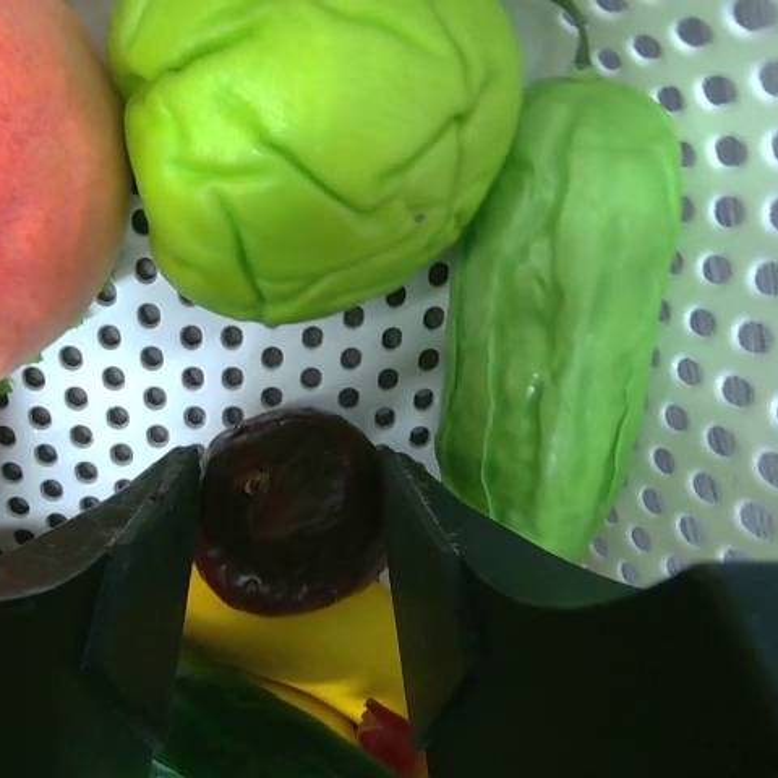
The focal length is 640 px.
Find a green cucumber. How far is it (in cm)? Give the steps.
Location: (558, 310)
Edge pixels: (452, 293), (658, 333)
Span in pixels = sqrt((658 - 452)^2 + (333 - 293)^2) = 210 px
Physical span ≈ 4.2 cm
Distance = focal length * physical span / span in pixels = 640 * 4.2 / 210 = 12.8 cm
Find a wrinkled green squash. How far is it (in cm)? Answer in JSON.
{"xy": [315, 146], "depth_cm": 8.6}
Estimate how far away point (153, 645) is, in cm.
10.2
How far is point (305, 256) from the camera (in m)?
0.098
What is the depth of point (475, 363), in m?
0.134
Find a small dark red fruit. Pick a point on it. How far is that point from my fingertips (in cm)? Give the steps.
Where the fingertips would meet: at (288, 465), depth ≈ 14.9 cm
Small dark red fruit: at (284, 537), depth ≈ 14.2 cm
Ahead = object depth - fingertip depth = 14.2 - 14.9 = -0.7 cm
Right of the fingertips ≈ -0.1 cm
Down from the fingertips ≈ 1.5 cm
Total distance = sqrt(ahead^2 + right^2 + down^2) = sqrt((-0.7)^2 + (-0.1)^2 + 1.5^2) = 1.7 cm
